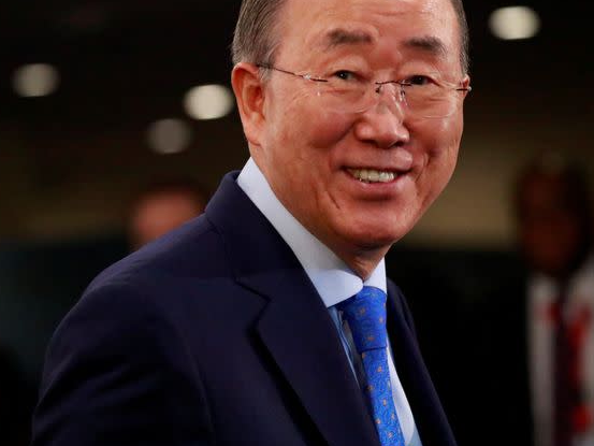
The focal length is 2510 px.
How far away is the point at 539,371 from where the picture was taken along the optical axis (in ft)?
24.2

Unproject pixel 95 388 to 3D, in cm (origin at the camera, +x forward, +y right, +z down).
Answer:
(224, -18, 15)

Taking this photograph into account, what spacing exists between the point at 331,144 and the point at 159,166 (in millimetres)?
11253

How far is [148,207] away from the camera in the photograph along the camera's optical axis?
653cm

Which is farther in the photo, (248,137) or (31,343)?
(31,343)

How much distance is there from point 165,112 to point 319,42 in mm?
10903

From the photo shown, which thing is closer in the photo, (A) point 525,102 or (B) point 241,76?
(B) point 241,76

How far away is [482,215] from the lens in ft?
44.5

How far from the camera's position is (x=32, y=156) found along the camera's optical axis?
45.5 feet

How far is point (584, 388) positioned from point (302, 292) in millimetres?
4690

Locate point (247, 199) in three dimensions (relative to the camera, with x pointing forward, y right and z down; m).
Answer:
(2.71, -0.05, -0.03)

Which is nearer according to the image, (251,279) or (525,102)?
(251,279)

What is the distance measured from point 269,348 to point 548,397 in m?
4.92

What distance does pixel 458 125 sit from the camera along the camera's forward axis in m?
2.80

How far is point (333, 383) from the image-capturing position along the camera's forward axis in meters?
2.48

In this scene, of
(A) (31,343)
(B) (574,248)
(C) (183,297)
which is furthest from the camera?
(A) (31,343)

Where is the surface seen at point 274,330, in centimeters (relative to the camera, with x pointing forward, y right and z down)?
(249, -2, 11)

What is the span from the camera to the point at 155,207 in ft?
21.3

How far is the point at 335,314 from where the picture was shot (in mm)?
2667

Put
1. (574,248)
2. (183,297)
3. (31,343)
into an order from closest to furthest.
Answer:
(183,297) → (574,248) → (31,343)

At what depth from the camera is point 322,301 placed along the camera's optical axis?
2.61 m

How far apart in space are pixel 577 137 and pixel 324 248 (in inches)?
425

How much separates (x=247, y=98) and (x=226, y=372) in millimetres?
531
